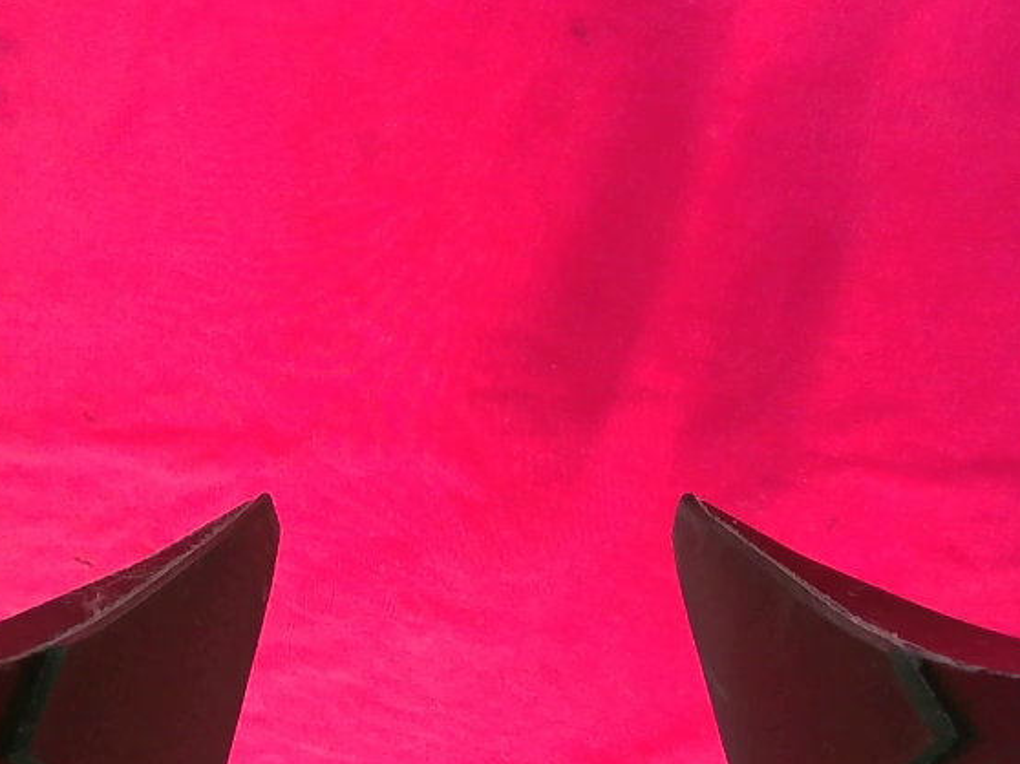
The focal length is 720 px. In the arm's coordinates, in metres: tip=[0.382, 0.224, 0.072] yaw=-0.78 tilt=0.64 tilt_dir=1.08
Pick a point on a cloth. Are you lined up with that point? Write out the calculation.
Cloth: at (478, 271)
Spot straight below the gripper: (514, 443)
Error right in the image ≈ -0.010 m
Error up in the image ≈ 0.048 m
Image right, in the arm's axes = (cos(yaw), sin(yaw)) = (cos(-0.78), sin(-0.78)) = (0.711, -0.703)
Image up, in the arm's axes = (-sin(yaw), cos(yaw)) = (0.703, 0.711)
Move = error right · image right + error up · image up = -0.010 · (0.711, -0.703) + 0.048 · (0.703, 0.711) = (0.027, 0.041) m
Goal = tip + move = (0.382, 0.224) + (0.027, 0.041) = (0.409, 0.265) m
Distance to move = √(0.027² + 0.041²) = 0.049 m
Lined up (within 0.02 m)? 0.049 ≥ 0.02, so no
